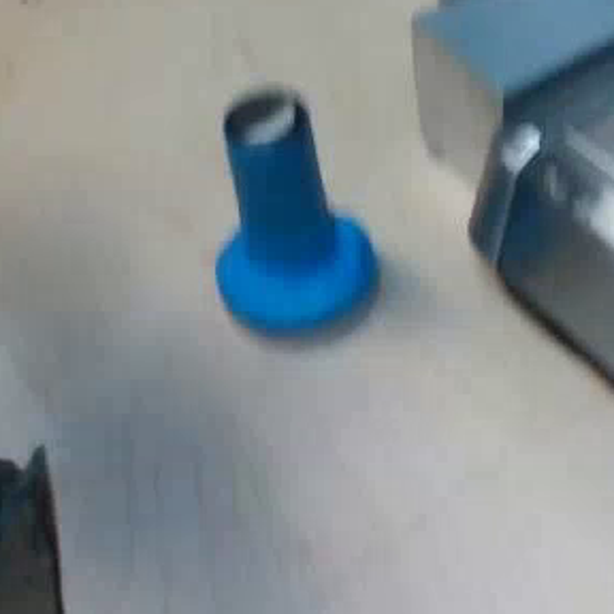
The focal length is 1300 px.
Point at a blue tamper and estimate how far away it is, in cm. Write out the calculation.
Location: (291, 229)
Opposite edges: (223, 120), (325, 329)
Apparent size = √((325 − 223)² + (329 − 120)²) = 233 px
Physical size ≈ 7.1 cm
Distance from the camera = focal length × physical size ÷ apparent size = 1300 × 7.1 ÷ 233 = 39.6 cm
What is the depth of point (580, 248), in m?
0.353
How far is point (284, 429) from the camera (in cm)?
37.6
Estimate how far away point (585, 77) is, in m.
0.394
